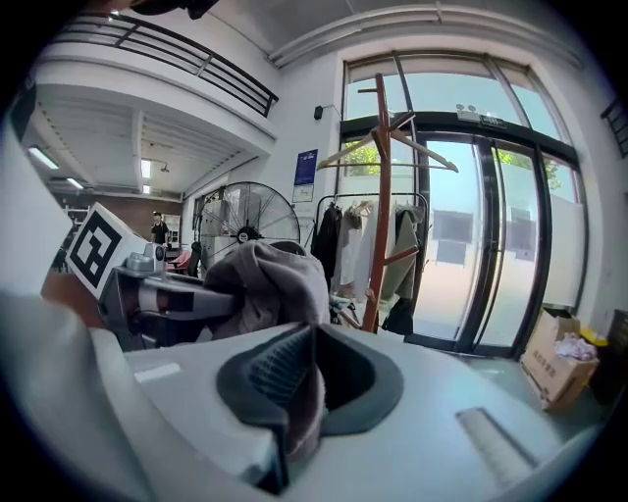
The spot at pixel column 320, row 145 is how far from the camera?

About 1527 mm.

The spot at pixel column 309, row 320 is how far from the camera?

About 103 mm.

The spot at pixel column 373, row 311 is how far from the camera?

About 371 mm.

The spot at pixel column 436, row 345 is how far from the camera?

About 1164 mm.

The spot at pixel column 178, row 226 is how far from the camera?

About 4464 mm.

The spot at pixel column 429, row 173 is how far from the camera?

About 1210 mm.

